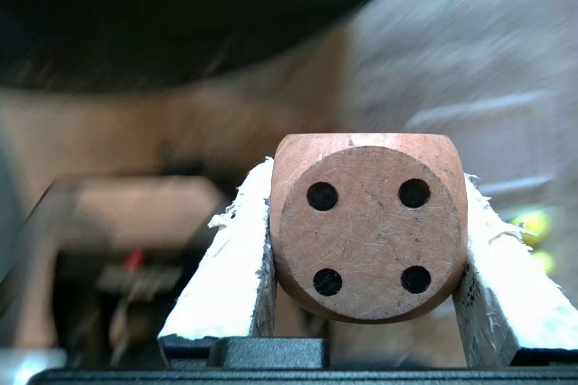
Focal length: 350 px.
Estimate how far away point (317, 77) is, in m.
0.705
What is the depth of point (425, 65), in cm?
68.9
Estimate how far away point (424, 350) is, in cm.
76.4
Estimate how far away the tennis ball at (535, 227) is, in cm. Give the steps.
Physical span ≈ 6.7 cm
Opposite edges: (526, 212), (543, 239)
Span in pixels = √((543 − 526)² + (239 − 212)²) = 32 px
Depth = focal length × physical span / span in pixels = 350 × 6.7 / 32 = 73.3 cm
